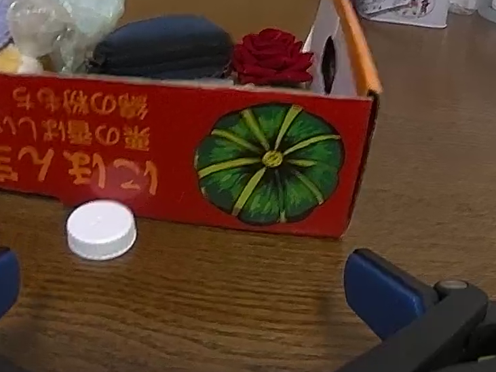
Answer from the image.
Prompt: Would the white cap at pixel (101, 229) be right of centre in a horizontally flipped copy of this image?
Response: Yes.

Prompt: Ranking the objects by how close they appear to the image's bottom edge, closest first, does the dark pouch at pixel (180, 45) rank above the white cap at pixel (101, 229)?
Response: No.

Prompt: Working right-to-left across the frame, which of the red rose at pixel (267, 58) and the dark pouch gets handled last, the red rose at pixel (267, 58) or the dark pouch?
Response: The dark pouch.

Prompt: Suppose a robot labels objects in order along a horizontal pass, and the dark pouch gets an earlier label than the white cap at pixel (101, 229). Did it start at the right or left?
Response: Right.

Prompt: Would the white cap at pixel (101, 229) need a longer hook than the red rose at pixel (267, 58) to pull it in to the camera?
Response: No.

